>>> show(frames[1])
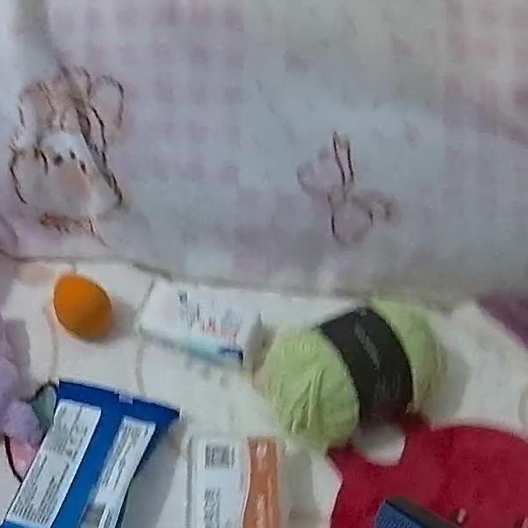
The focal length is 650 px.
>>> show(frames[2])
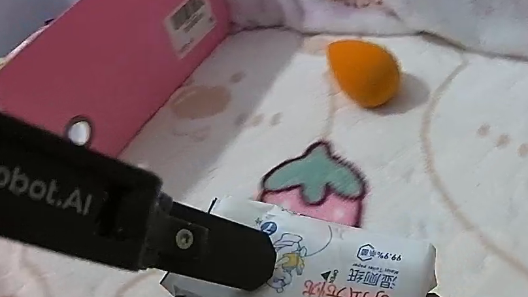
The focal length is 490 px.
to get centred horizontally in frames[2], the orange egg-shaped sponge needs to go left.
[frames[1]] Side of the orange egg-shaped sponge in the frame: left.
